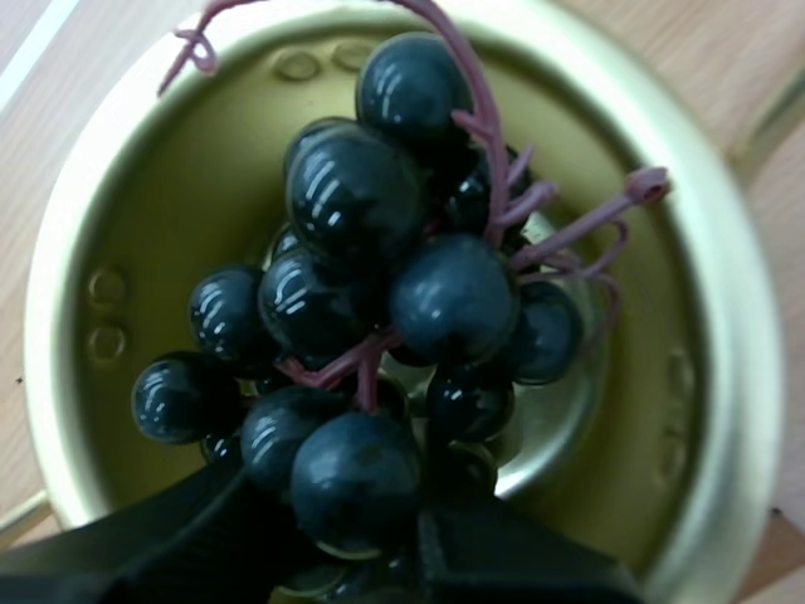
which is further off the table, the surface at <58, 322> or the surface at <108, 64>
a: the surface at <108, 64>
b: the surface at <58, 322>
b

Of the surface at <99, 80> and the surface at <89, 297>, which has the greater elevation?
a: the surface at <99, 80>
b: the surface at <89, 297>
b

